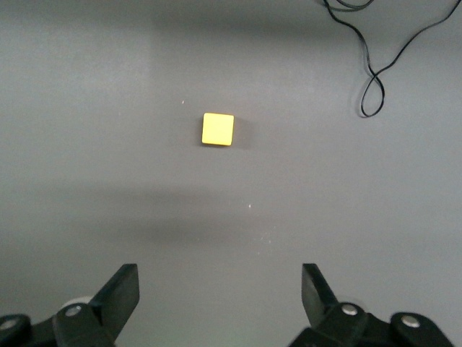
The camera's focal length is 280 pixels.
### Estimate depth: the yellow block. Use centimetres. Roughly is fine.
48 cm

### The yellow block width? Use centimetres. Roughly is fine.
5 cm

